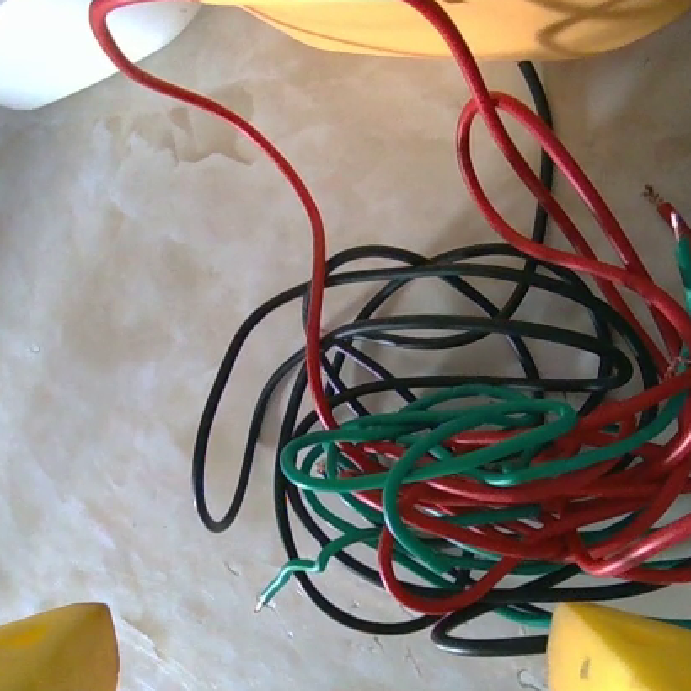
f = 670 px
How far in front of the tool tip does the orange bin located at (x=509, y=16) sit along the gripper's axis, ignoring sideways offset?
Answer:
Approximately 8.7cm
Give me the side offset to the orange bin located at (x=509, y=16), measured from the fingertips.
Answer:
Right 3.7cm
